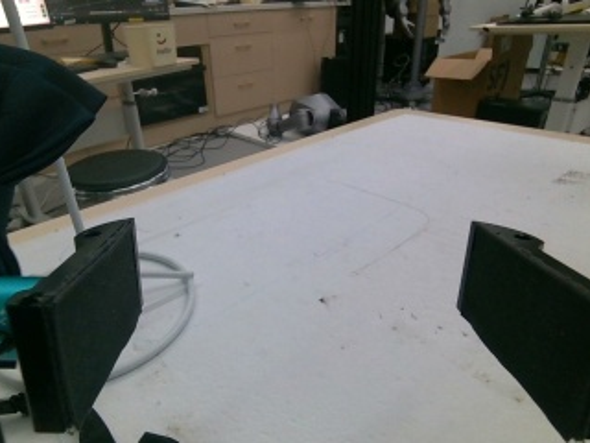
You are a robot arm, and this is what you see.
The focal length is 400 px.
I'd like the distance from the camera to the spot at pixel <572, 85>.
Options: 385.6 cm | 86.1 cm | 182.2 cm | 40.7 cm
182.2 cm
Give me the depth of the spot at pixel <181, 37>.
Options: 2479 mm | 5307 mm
2479 mm
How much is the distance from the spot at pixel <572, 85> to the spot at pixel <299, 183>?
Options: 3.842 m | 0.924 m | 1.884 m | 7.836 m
1.884 m
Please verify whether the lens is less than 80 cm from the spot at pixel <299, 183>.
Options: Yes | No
Yes
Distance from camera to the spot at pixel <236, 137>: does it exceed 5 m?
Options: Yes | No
No
